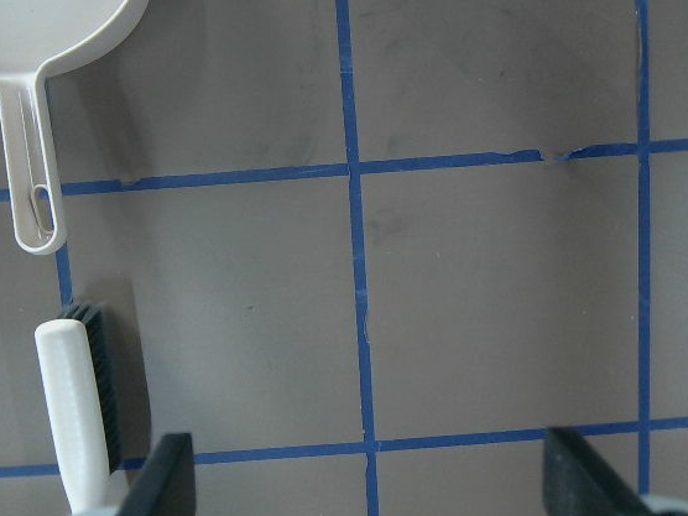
> Could you tell me how far to the left or right the brush handle @ (63, 347) is from the fingers? No need to be exact. Don't use digits.
Left: twenty centimetres.
> Is the brush handle @ (63, 347) still farther away than 40 centimetres along the line the tool tip is pointing?
No.
